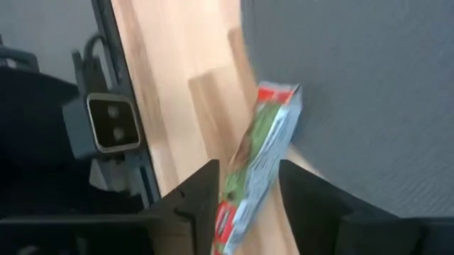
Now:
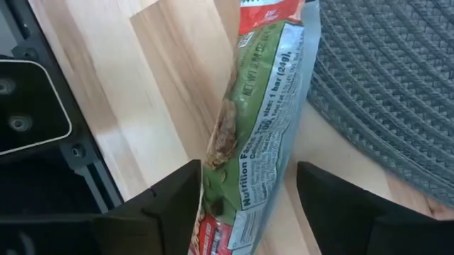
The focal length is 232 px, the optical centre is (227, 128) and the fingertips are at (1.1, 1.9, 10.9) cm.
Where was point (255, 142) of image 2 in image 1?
[258, 161]
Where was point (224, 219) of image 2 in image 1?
[233, 203]
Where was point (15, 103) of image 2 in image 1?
[117, 121]
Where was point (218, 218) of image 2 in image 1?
[229, 202]
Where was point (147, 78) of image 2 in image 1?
[193, 116]
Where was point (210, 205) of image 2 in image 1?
[226, 195]
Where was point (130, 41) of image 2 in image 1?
[186, 93]
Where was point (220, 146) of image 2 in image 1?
[238, 162]
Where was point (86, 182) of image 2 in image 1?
[137, 179]
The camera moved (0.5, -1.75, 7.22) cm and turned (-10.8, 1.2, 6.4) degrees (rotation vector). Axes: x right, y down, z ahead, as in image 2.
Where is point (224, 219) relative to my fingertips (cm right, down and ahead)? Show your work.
In image 1: (233, 203)
Lens distortion: small
Without the rotation = (233, 203) rotated by (10.8, -1.2, -6.4) degrees = (234, 156)
Disparity in y = 156 - 219 = -63 px
Pixels from centre = 156 - 128 = 28 px
Depth = (focal length * move down - pixels from centre * move ahead) / disparity = (232 * (-1.75) - 28 * 7.22) / (-63) = (-406 - 202.16) / (-63) = -608.16 / (-63) = 9.7 cm
Right of the camera = (x - centre x) * depth / focal length = (224 - 227) * 9.7 / 232 = -0.1 cm
Down from the camera = (y - centre y) * depth / focal length = (219 - 128) * 9.7 / 232 = 3.8 cm
From the fingertips = (right, down, depth) - fingertips = (-0.1, 3.8, 9.7) - (1.1, 1.9, 10.9) = (-1.2, 1.9, -1.2) cm
Would closing now pinch that exact spot? maybe
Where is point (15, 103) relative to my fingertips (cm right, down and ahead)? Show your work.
In image 1: (117, 121)
Lens distortion: small
Without the rotation = (117, 121) rotated by (10.8, -1.2, -6.4) degrees = (106, 89)
Disparity in x = 106 - 15 = 91 px
Pixels from centre = 106 - 227 = -121 px
Depth = (focal length * move right - pixels from centre * move ahead) / disparity = (232 * 0.5 - (-121) * 7.22) / 91 = (116 - (-873.62)) / 91 = 989.62 / 91 = 10.9 cm
Right of the camera = (x - centre x) * depth / focal length = (15 - 227) * 10.9 / 232 = -10.0 cm
Down from the camera = (y - centre y) * depth / focal length = (103 - 128) * 10.9 / 232 = -1.2 cm
From the fingertips = (right, down, depth) - fingertips = (-10.0, -1.2, 10.9) - (1.1, 1.9, 10.9) = (-11.1, -3.1, 0.0) cm
Would closing now pinch that exact spot? no
